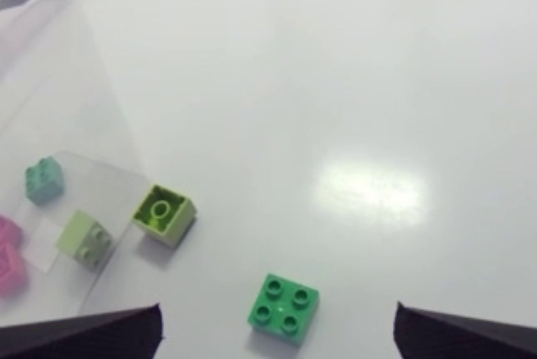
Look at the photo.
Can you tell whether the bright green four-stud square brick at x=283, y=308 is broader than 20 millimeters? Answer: yes
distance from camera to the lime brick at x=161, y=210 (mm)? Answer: approximately 250 millimeters
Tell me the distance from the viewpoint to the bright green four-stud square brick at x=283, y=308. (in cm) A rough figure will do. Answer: approximately 20 centimeters
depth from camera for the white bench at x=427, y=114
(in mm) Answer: approximately 281 millimeters
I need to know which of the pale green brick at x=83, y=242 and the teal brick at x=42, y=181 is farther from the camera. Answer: the pale green brick
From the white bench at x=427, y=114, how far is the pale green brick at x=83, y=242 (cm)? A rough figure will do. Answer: approximately 28 centimeters
